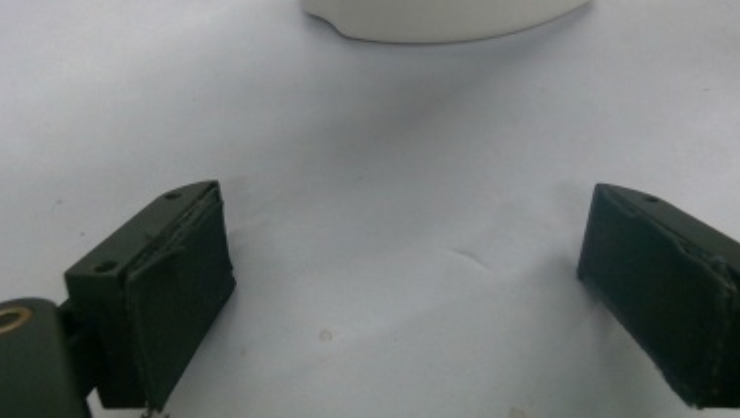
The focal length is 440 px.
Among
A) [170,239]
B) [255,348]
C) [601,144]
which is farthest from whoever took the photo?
[601,144]

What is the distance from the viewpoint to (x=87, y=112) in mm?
124

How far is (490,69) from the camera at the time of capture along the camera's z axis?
0.429 ft

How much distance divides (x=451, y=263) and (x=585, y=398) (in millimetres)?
40

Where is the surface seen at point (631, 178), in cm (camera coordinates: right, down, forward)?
(7.0, -0.8, 11.5)

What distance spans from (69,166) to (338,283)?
0.078 m

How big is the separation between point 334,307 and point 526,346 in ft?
0.143

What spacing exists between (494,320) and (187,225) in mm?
68

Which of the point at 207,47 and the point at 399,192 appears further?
the point at 207,47

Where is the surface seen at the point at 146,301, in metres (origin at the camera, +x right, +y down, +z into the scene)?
(-0.034, 0.014, 0.066)

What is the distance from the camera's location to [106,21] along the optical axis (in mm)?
139

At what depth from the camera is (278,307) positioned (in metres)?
0.100

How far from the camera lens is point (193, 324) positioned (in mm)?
79

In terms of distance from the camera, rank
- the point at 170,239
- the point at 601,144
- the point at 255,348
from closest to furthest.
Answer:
the point at 170,239, the point at 255,348, the point at 601,144

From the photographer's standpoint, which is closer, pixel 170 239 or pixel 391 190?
pixel 170 239

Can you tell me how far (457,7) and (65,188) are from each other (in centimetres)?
11.7

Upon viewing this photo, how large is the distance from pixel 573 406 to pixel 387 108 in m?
0.087

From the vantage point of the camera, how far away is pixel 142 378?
0.218 feet

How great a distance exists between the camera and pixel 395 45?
0.135 m

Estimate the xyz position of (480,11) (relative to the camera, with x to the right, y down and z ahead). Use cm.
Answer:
(3.3, -5.9, 12.9)

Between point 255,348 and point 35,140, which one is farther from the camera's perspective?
point 35,140

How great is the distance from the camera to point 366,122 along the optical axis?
122 mm

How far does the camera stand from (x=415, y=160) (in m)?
0.117
